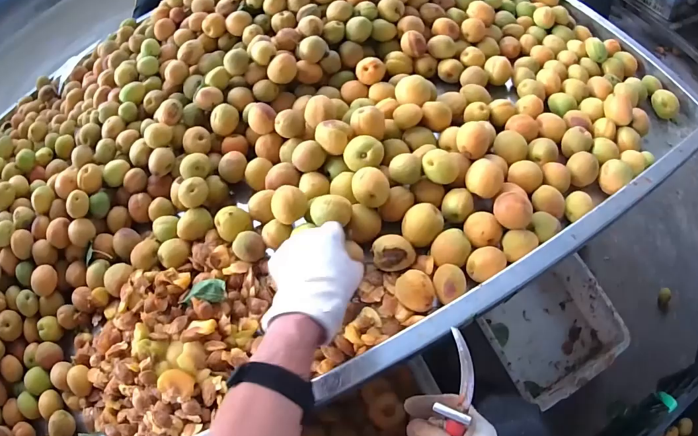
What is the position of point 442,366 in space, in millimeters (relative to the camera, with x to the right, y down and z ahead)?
(181, 284, 729)

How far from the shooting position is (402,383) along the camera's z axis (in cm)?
56.8

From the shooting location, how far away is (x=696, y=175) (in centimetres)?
90.4

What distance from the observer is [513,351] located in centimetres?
77.6

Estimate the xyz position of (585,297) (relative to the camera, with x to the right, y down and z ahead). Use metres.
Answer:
(0.515, 0.163, 0.761)

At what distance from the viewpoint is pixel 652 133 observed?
54.3cm

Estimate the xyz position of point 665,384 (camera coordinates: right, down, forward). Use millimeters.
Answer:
(686, 342, 619)

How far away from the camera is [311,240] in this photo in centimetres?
38.9

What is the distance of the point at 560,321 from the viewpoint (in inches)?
30.77

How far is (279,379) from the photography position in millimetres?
277

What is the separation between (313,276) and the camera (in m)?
0.344

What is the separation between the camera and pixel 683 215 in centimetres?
84.6
